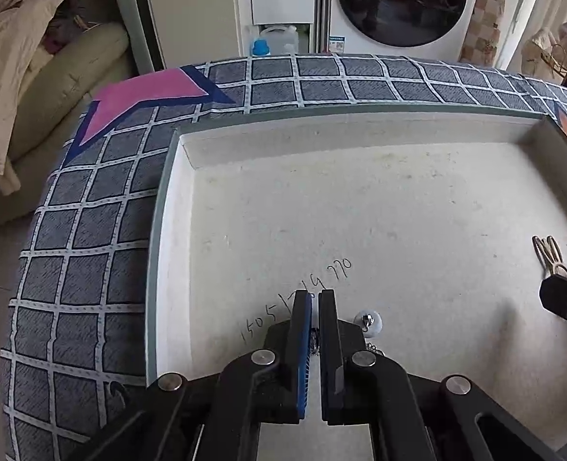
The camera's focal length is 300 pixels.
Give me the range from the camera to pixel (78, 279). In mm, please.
about 157 mm
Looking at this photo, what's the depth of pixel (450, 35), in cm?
about 87.9 cm
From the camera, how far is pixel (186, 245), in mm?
about 158 mm
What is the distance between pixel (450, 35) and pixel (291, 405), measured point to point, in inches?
about 52.4 in
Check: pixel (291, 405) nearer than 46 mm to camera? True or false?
false
